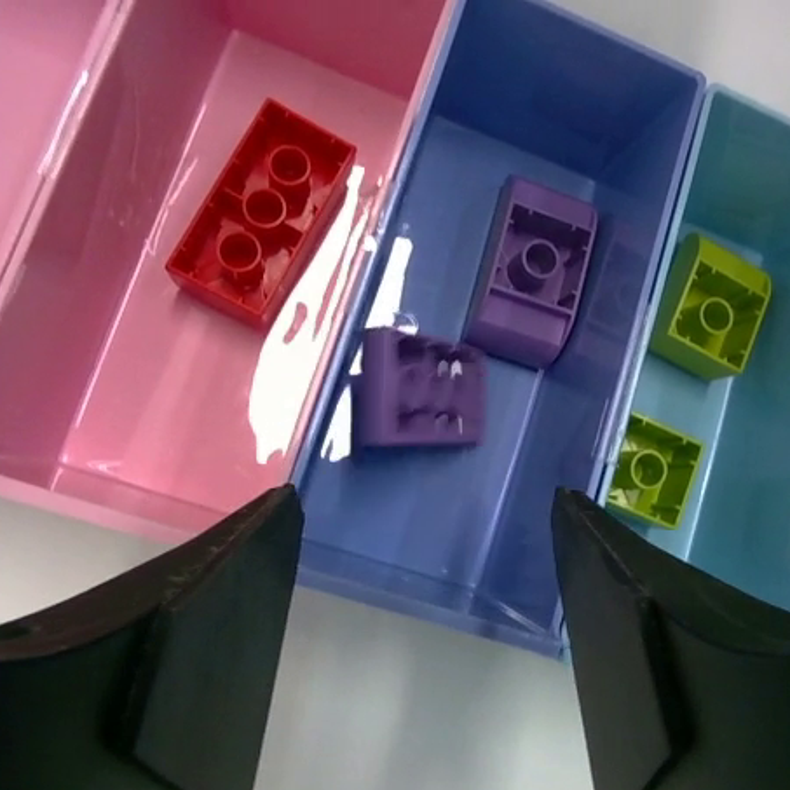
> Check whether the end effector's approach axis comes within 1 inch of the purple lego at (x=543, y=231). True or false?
false
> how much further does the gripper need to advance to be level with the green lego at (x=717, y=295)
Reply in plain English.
Ignoring sideways offset, the green lego at (x=717, y=295) is ahead of the fingertips along the gripper's pointing direction by 10.9 centimetres.
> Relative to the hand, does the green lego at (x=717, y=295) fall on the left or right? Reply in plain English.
To reach the green lego at (x=717, y=295), the hand has to go right.
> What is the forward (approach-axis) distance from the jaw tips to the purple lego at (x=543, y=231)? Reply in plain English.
The fingertips would draw even with the purple lego at (x=543, y=231) after a forward move of 11.7 centimetres.
